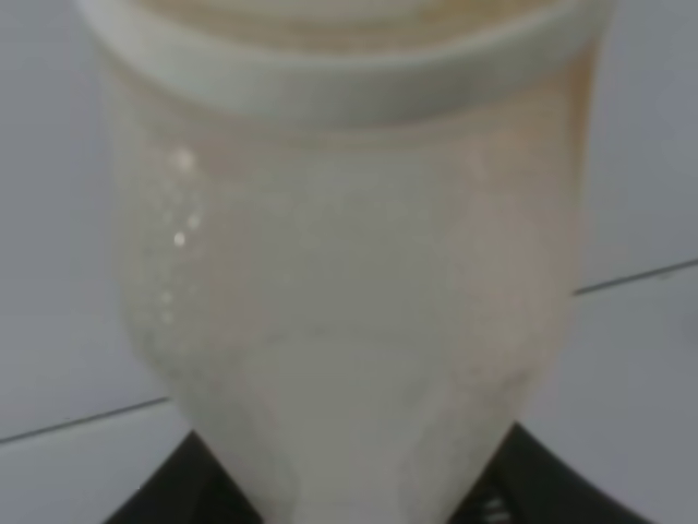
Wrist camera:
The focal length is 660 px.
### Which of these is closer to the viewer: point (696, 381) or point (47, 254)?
Point (47, 254).

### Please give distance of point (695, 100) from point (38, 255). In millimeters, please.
Approx. 243 millimetres.

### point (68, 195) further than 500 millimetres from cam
No.

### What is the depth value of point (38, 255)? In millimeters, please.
Approx. 234 millimetres.

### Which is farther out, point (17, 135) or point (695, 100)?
Point (695, 100).

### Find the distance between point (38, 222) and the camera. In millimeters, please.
Approx. 227 millimetres.

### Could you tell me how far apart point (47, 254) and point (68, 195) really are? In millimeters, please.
Approx. 25 millimetres.

